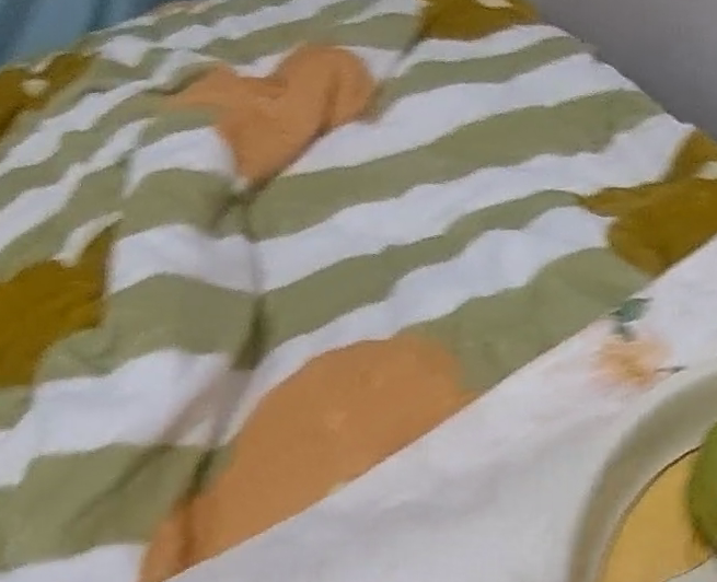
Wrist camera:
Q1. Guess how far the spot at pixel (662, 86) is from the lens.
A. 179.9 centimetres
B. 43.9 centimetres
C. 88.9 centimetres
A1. C

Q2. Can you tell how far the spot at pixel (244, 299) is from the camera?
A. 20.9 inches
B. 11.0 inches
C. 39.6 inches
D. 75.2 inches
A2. A

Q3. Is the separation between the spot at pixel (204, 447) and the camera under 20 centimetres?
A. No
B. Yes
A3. A

